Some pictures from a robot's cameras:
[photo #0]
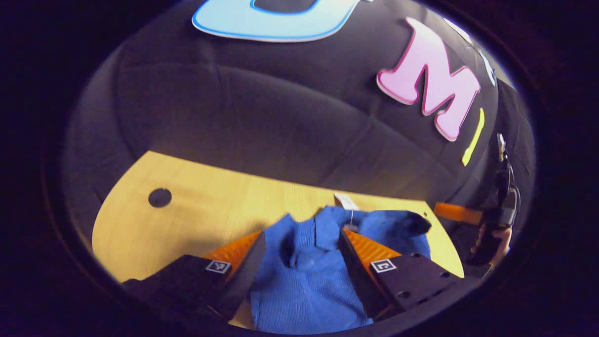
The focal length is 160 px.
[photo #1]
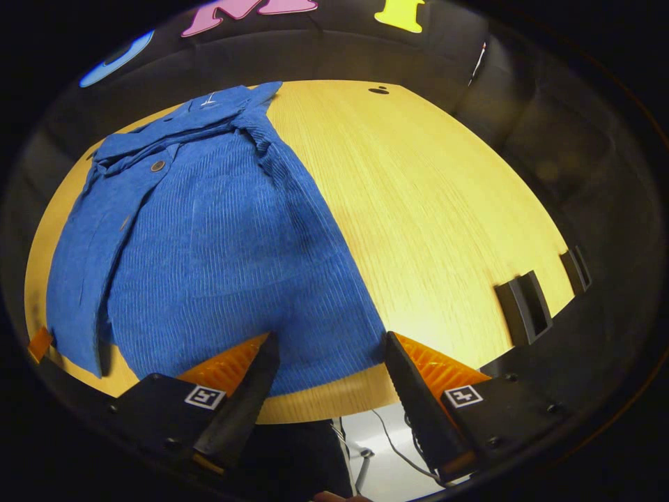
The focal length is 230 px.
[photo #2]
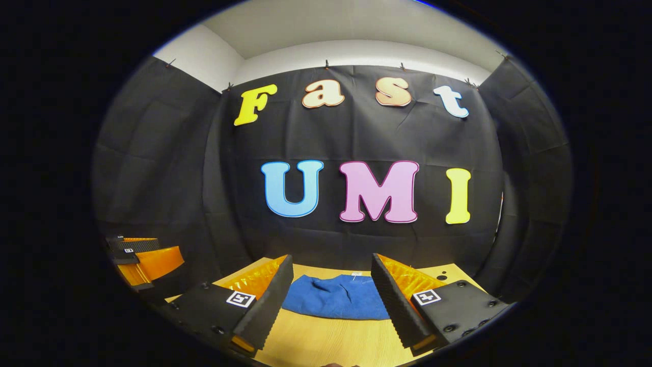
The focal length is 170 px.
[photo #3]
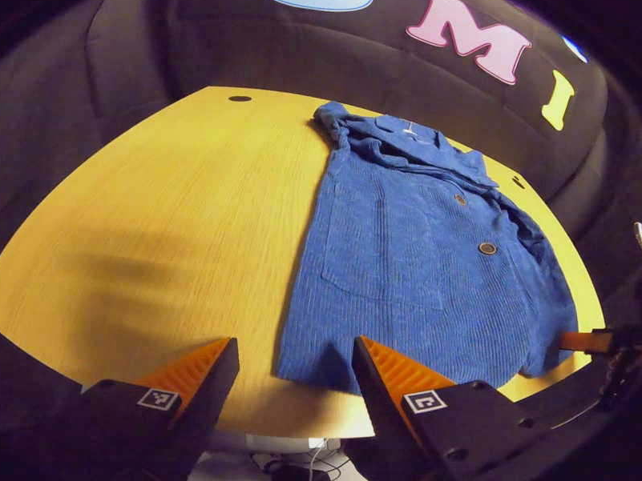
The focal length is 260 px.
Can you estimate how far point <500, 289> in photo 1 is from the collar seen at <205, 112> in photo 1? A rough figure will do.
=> 525 mm
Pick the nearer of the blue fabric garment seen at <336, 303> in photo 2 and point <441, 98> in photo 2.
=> the blue fabric garment seen at <336, 303> in photo 2
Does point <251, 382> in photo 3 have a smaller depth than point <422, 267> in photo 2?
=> yes
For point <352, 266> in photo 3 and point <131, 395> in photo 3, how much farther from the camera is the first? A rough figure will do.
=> 154 mm
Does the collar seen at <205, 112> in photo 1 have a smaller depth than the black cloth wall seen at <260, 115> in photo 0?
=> no
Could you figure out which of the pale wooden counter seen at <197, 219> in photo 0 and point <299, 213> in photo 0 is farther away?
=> point <299, 213> in photo 0
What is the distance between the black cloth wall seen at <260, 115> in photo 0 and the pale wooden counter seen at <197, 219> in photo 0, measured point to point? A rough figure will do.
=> 266 mm
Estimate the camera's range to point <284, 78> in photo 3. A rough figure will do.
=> 514 mm
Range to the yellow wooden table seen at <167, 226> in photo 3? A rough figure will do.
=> 203 mm
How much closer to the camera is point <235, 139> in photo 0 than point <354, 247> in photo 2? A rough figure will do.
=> 449 mm
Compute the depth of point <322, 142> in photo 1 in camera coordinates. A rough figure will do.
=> 261 mm
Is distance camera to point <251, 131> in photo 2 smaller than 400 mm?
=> no
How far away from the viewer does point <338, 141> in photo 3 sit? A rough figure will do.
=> 354 mm
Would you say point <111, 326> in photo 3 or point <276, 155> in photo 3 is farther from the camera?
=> point <276, 155> in photo 3
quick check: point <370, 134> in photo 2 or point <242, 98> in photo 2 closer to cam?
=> point <370, 134> in photo 2
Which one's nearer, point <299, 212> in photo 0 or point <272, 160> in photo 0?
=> point <272, 160> in photo 0
